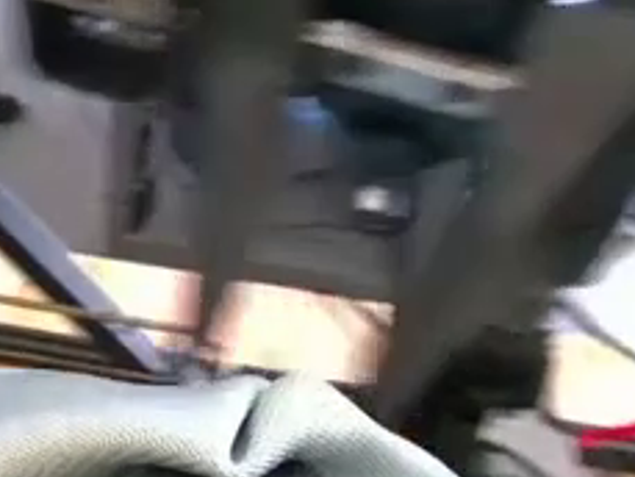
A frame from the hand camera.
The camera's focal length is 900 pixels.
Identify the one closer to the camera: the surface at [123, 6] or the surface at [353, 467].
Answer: surface at [353, 467]
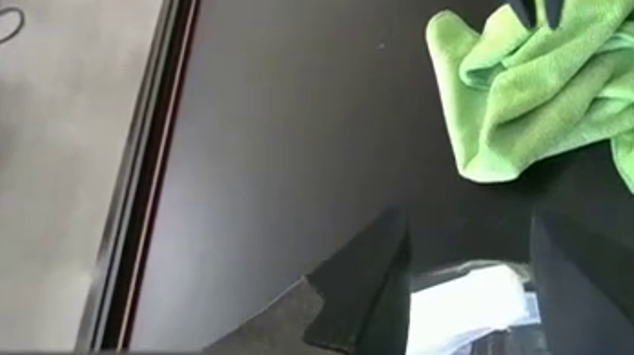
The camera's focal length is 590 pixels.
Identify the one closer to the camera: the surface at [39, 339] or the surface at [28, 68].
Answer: surface at [39, 339]
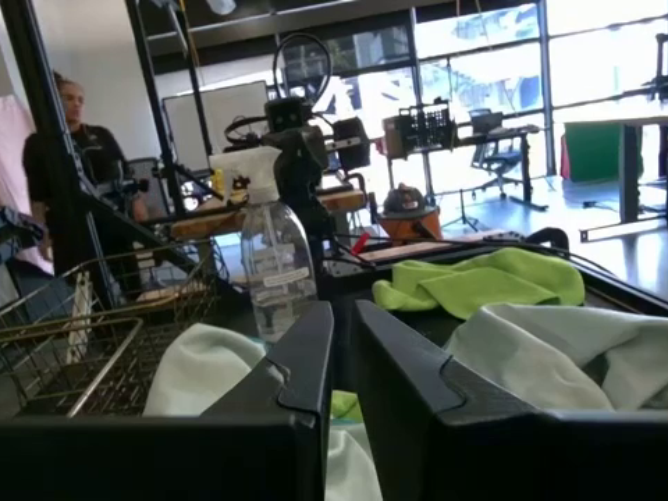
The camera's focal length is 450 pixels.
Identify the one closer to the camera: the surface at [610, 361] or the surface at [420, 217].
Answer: surface at [610, 361]
